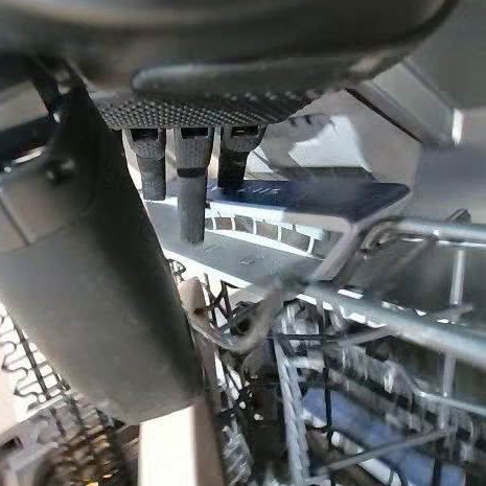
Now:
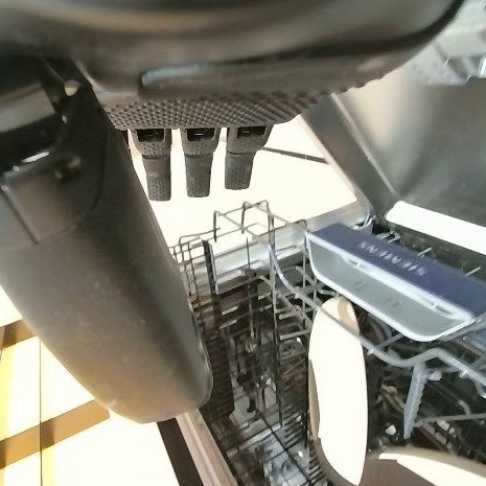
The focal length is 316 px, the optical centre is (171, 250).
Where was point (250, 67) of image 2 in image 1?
on the gripper
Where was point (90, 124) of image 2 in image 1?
on the gripper
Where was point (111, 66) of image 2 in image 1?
on the gripper
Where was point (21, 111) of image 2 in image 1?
on the gripper
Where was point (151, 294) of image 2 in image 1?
on the gripper
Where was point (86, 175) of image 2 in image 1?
on the gripper
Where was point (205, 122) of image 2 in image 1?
on the gripper
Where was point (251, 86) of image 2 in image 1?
on the gripper
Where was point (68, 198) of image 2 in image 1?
on the gripper
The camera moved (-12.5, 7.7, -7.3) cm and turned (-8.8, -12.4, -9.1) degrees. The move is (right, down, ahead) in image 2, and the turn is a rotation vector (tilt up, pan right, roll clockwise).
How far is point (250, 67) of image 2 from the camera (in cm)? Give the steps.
Match in image 1: it moves with the camera, so can't triangulate
Depth ≈ 5.0 cm
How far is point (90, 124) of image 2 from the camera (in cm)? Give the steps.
Match in image 1: it moves with the camera, so can't triangulate
Depth ≈ 5.3 cm
